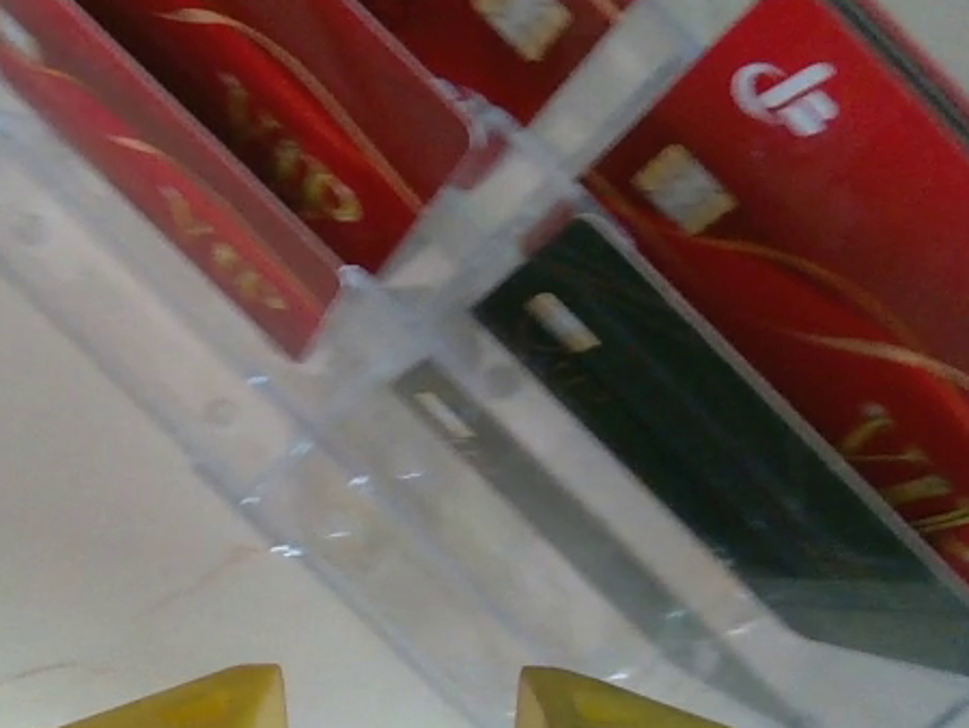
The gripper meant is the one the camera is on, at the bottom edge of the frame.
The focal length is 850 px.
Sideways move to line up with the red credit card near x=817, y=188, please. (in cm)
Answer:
right 4.8cm
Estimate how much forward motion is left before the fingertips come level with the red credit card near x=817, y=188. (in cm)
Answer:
3.0cm
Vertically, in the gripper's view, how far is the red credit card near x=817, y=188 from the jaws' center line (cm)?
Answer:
up 5.1cm
